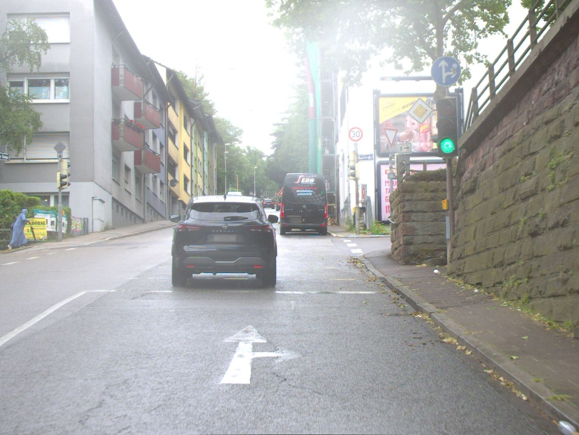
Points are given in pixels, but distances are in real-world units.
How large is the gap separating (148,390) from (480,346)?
4.23 metres

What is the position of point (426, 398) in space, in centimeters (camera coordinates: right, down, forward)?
(108, 142, 982)

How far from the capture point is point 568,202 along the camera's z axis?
48.6 feet

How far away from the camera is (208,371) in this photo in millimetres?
11071

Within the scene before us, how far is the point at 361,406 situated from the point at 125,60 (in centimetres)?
5941

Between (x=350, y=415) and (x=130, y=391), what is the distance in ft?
6.24

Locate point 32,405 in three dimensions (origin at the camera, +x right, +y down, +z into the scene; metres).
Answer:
(-1.90, 1.38, 9.17)

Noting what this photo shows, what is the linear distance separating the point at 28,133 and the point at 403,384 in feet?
150

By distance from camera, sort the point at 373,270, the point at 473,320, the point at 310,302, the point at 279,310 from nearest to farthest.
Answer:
the point at 473,320 → the point at 279,310 → the point at 310,302 → the point at 373,270

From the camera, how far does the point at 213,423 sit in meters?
8.54

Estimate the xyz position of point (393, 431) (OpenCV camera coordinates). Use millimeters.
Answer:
(699, 1430, 8355)

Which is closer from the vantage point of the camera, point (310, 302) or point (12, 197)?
point (310, 302)

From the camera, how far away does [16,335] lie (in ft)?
45.5

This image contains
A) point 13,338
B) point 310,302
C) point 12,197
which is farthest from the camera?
point 12,197

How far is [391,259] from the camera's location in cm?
2960

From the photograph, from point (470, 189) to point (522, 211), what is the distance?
6.81 meters

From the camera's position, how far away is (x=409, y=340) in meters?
13.9

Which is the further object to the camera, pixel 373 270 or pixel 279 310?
pixel 373 270

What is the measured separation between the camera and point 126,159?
220ft

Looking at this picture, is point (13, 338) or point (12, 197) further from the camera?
point (12, 197)

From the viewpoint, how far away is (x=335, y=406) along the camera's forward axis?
9252 millimetres

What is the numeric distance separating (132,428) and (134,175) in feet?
198

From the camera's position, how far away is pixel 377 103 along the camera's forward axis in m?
56.5
